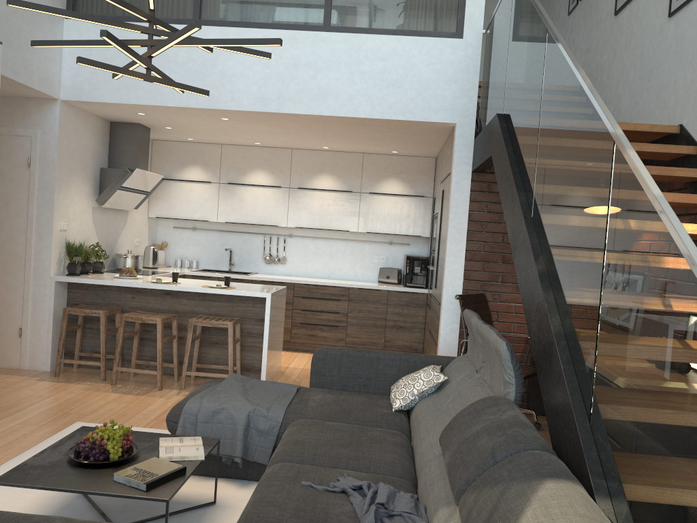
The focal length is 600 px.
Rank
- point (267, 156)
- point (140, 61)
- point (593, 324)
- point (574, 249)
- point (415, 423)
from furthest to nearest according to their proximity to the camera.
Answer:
1. point (267, 156)
2. point (415, 423)
3. point (140, 61)
4. point (574, 249)
5. point (593, 324)

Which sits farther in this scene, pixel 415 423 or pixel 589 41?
pixel 589 41

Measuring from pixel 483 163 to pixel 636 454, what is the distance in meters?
3.21

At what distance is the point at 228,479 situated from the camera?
330 centimetres

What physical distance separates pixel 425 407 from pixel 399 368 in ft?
1.87

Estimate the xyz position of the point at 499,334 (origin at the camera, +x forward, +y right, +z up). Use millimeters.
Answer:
(2746, 686, -330)

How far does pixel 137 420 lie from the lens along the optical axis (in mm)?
4209

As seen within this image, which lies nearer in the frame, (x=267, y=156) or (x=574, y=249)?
(x=574, y=249)

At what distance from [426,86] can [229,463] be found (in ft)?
11.2

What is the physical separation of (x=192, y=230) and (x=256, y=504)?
5926 mm

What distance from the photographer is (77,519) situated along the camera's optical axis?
1927 millimetres

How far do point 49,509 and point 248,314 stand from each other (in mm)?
2782

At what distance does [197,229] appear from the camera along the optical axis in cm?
764

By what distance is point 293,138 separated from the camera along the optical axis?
6508 mm

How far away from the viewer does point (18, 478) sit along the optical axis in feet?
7.75

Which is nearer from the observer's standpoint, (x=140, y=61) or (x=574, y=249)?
(x=574, y=249)

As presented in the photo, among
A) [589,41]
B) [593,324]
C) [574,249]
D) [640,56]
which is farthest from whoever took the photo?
[589,41]

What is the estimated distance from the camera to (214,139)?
697 centimetres

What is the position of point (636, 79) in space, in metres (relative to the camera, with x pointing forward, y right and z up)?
(4.77, 2.27, 1.44)

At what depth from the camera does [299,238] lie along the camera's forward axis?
7606mm

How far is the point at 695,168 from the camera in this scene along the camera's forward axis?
3708mm

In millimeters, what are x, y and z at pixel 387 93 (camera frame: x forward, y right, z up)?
(5097, 331, 1417)

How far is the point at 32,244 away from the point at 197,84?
6.66 ft
